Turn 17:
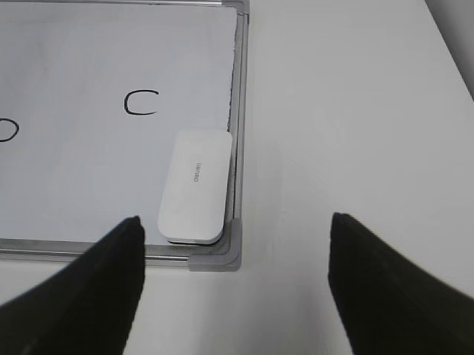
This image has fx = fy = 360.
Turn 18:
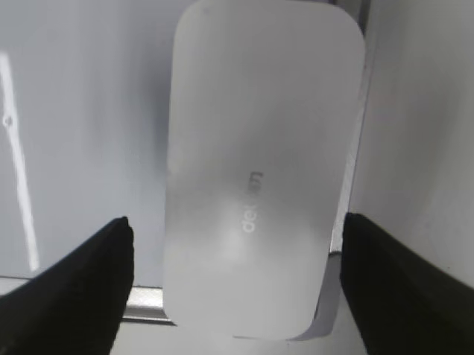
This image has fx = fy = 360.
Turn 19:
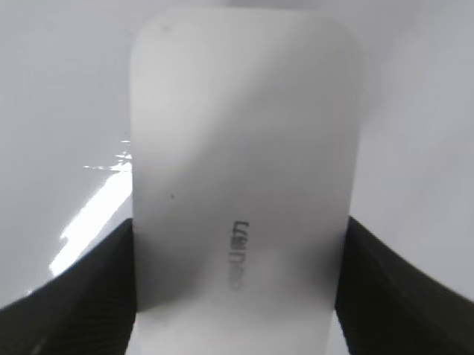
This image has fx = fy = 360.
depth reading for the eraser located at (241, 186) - 10.4 cm
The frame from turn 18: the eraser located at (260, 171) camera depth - 13.5 cm
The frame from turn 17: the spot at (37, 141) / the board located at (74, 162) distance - 5.8 cm
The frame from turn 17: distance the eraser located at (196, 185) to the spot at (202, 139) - 6.2 cm
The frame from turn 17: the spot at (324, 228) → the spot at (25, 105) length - 38.7 cm
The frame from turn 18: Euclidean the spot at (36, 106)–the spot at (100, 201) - 5.0 cm
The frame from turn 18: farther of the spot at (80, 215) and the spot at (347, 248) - The spot at (80, 215)
